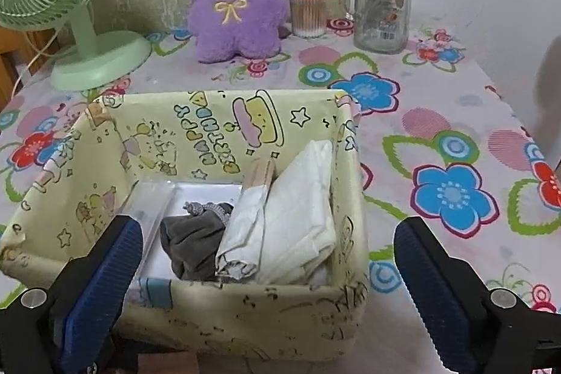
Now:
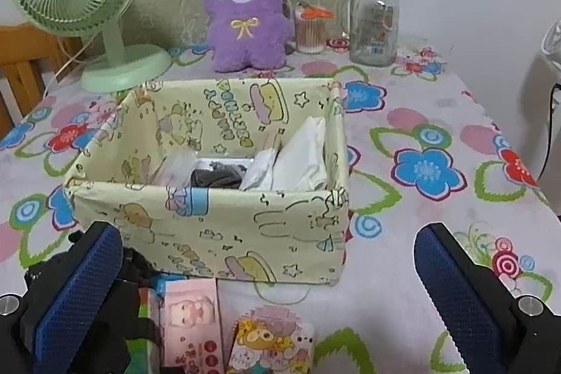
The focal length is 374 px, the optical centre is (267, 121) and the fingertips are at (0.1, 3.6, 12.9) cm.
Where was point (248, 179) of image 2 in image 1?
[232, 235]
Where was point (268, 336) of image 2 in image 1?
out of view
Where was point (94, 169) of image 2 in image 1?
[38, 225]
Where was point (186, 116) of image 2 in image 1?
[155, 137]
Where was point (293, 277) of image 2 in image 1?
[291, 357]
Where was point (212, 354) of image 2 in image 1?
out of view
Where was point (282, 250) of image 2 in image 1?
[276, 337]
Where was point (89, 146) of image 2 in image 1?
[28, 195]
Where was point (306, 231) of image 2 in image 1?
[308, 325]
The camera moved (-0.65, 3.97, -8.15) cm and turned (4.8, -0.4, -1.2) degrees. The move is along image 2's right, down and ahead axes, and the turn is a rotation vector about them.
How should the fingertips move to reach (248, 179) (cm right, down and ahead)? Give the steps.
Same point in image 1: (232, 235)
Lens distortion: small
Without the rotation = (232, 235) rotated by (-4.8, 0.4, 1.2) degrees = (231, 269)
Shift in y = 269 - 179 = 90 px
Pixels from centre = 269 - 121 = 148 px
Depth = (focal length * move down - pixels from centre * move ahead) / shift = (374 * 3.97 - 148 * (-8.15)) / 90 = (1484.78 - (-1206.2)) / 90 = 2690.98 / 90 = 29.9 cm
Right of the camera = (x - centre x) * depth / focal length = (248 - 267) * 29.9 / 374 = -1.5 cm
Down from the camera = (y - centre y) * depth / focal length = (179 - 121) * 29.9 / 374 = 4.6 cm
Offset = (right, down, depth) - fingertips = (-1.5, 4.6, 29.9) - (0.1, 3.6, 12.9) = (-1.6, 1.0, 17.0) cm
Is that point where the fingertips would close? no
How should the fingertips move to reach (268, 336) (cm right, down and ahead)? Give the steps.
Same point in image 1: out of view, so can't triangulate
Depth: about 20.9 cm
Right of the camera: about 0.0 cm
Down from the camera: about 13.6 cm
Offset = (right, down, depth) - fingertips = (0.0, 13.6, 20.9) - (0.1, 3.6, 12.9) = (-0.1, 10.0, 8.0) cm
Is that point where the fingertips would close? no
